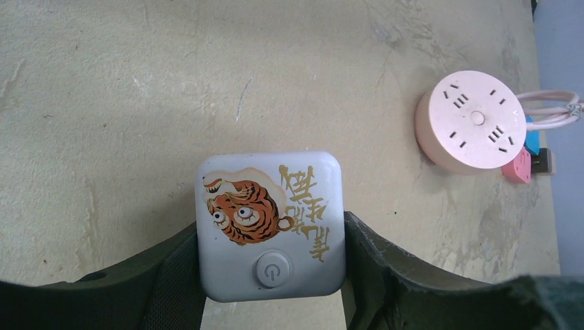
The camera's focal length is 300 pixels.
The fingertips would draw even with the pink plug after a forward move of 0.192m.
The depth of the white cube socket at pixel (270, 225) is 0.105m.
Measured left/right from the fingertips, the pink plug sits 0.321m right.
